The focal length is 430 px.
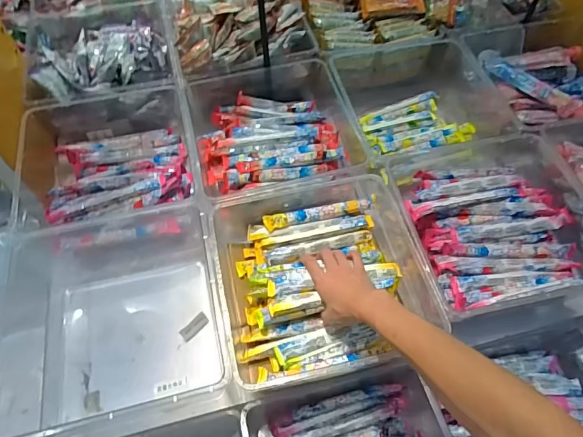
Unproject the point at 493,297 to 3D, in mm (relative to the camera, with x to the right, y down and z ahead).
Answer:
(305, 119, 643)

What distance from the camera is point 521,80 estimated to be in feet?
2.988

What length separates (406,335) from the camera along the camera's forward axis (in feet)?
1.547

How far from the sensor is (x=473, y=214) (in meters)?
0.740

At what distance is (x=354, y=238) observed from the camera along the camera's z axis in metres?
0.739

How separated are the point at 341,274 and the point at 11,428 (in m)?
0.666

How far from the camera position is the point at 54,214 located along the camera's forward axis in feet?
2.444

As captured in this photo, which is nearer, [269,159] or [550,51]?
[269,159]

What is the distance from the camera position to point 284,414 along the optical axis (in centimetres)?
73.7

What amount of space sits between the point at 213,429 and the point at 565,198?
0.771 meters

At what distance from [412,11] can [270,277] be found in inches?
27.56

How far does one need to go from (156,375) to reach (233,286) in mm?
198

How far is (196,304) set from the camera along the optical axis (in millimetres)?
785

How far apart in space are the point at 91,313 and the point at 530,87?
97.3cm

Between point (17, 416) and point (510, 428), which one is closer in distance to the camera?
point (510, 428)

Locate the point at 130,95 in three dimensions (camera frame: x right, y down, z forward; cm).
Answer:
(-33.9, -25.7, 89.3)

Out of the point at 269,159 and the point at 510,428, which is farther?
the point at 269,159

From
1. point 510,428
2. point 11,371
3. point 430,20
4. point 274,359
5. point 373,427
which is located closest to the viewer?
point 510,428

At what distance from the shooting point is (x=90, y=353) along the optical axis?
27.92 inches

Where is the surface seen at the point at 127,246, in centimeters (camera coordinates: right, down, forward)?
(-30.0, 5.1, 77.9)

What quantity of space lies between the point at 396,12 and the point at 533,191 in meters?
0.506

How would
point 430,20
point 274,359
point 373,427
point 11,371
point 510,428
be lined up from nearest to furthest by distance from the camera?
point 510,428 < point 274,359 < point 373,427 < point 11,371 < point 430,20

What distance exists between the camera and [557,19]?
100.5 centimetres
